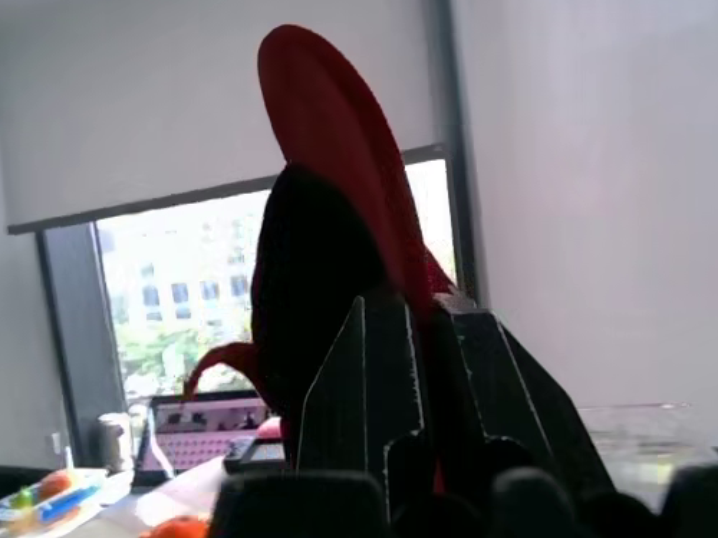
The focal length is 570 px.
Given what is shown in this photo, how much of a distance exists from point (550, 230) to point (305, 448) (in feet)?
2.613

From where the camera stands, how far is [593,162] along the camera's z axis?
76.3 centimetres

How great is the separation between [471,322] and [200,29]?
108.7 cm

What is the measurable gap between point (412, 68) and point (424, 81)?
2.8cm

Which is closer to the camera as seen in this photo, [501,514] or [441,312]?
[501,514]

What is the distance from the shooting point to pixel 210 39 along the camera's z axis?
1.021m

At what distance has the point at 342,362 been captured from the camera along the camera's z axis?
0.071m

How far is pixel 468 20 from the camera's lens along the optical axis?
83.9cm

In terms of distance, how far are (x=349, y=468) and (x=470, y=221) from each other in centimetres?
83.7

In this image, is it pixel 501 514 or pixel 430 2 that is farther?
pixel 430 2

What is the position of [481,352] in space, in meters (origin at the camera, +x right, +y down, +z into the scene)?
(0.016, 0.011, 0.071)

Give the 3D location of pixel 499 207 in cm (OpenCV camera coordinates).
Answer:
(21.0, -9.2, 84.8)

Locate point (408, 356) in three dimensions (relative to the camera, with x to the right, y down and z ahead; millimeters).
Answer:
(6, 11, 70)

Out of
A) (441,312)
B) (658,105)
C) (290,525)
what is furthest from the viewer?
(658,105)

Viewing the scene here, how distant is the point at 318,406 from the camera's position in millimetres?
68

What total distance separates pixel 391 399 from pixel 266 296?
0.295 feet

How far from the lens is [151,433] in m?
1.131

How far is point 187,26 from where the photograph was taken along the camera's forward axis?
103.7cm

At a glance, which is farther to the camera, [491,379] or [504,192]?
[504,192]

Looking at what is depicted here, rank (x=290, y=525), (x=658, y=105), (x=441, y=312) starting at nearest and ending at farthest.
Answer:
(x=290, y=525)
(x=441, y=312)
(x=658, y=105)

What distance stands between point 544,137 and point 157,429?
0.904 meters

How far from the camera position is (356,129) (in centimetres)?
10.2

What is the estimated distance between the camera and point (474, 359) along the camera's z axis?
7.0 cm
